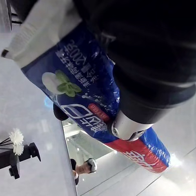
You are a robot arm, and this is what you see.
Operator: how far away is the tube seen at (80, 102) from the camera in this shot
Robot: Approximately 103 millimeters.
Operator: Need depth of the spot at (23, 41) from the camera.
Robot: About 82 millimeters from the camera.
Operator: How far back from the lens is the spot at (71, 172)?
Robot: I'd say 580 millimeters.
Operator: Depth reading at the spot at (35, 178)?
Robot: Roughly 498 millimeters from the viewpoint.
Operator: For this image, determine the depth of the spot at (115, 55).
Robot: Depth: 60 millimeters.
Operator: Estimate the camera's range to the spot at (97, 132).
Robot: Around 123 millimeters.
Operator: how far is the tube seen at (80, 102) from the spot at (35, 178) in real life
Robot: Looks like 558 millimeters.
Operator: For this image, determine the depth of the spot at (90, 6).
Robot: 57 millimeters from the camera.
